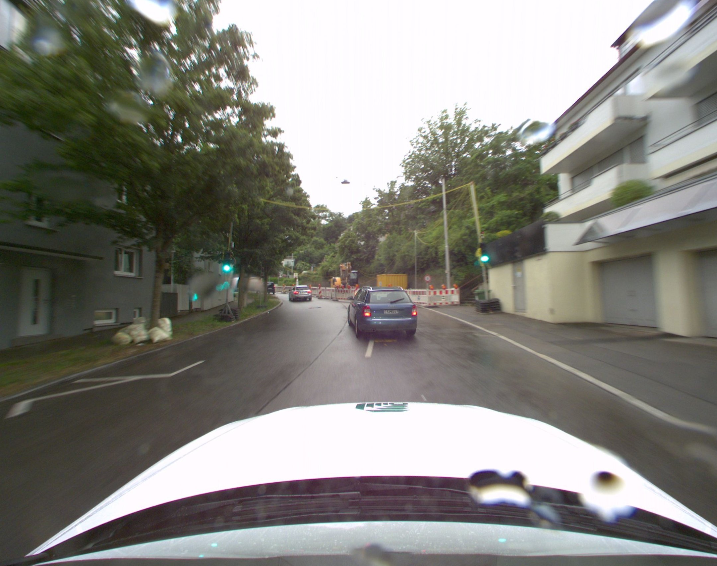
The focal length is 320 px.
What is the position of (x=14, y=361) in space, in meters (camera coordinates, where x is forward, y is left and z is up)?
(7.56, 7.53, -1.70)

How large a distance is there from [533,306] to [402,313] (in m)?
6.20

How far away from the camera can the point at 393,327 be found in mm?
8058

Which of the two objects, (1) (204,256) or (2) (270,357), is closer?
(2) (270,357)

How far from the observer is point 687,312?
23.2ft

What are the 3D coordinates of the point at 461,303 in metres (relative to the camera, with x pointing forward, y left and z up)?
(20.06, -6.59, -1.27)

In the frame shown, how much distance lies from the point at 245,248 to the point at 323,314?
244 inches

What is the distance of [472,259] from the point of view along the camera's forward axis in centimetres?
2148

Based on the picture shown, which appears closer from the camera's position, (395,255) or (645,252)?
(645,252)

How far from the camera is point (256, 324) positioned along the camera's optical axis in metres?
14.0

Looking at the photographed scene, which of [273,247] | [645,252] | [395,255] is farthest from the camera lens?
[395,255]

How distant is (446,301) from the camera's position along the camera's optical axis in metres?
19.3

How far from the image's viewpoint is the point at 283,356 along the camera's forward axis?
7095mm

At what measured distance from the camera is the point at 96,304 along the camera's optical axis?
12.3 metres

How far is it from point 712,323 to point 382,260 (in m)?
30.4

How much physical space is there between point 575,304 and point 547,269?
1433mm

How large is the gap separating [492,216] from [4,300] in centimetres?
2452

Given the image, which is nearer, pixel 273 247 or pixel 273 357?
pixel 273 357

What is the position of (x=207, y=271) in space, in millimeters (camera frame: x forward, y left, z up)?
(21398, 9693, 736)

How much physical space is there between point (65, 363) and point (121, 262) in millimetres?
7737

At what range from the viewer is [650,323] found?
833cm

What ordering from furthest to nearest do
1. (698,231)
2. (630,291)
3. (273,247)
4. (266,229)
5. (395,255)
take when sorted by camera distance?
1. (395,255)
2. (273,247)
3. (266,229)
4. (630,291)
5. (698,231)

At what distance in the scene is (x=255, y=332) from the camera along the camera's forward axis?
11413 mm
